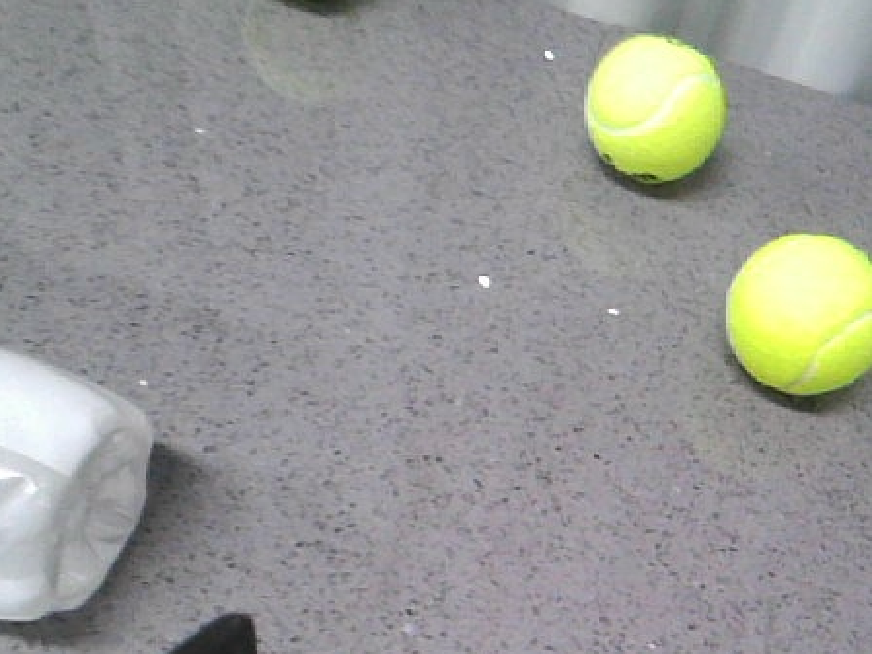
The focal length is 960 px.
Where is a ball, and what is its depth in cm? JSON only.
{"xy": [654, 106], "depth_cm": 44.0}
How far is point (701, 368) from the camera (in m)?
0.417
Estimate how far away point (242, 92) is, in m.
0.464
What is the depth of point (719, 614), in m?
0.346
